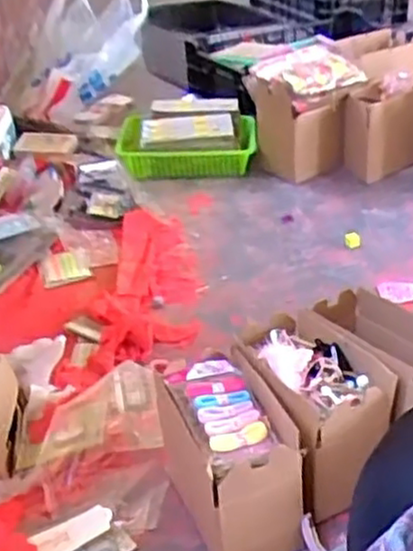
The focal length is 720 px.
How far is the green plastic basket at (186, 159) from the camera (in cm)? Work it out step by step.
Endpoints: (115, 148), (257, 149)
True size ≈ 35.2 cm
Apparent size = √((257 - 115)² + (149 - 148)²) = 142 px
Distance = focal length · true size / apparent size = 720 · 35.2 / 142 = 178.5 cm
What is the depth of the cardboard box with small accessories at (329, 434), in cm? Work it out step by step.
Endpoints: (272, 320), (349, 506)
True size ≈ 25.6 cm
Apparent size = √((349 - 272)² + (506 - 320)²) = 201 px
Distance = focal length · true size / apparent size = 720 · 25.6 / 201 = 91.7 cm
